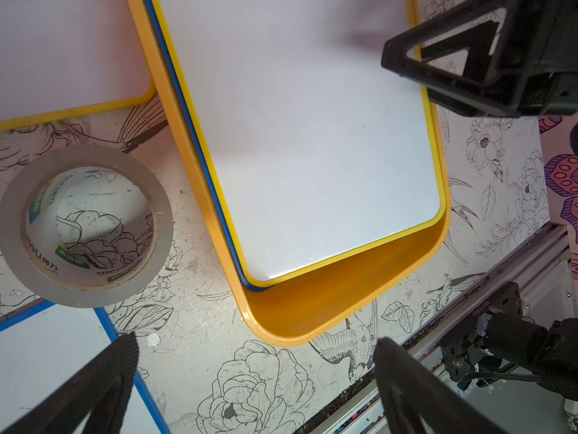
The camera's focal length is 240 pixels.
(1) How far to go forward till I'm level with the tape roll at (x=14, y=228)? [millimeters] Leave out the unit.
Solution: 68
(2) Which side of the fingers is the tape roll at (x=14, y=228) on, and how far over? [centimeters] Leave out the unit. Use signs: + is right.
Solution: -15.1
